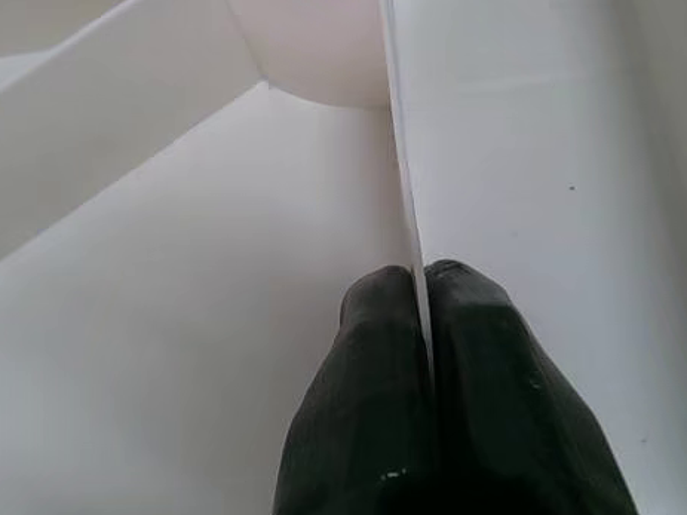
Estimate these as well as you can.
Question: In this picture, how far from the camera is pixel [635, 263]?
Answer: 12.5 centimeters

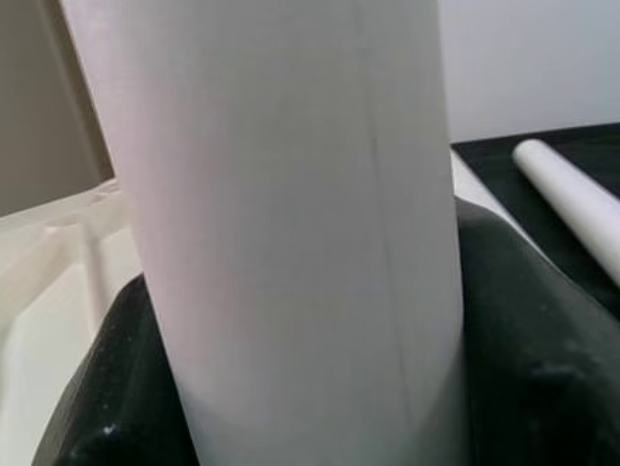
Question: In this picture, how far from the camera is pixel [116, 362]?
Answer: 6.3 centimeters

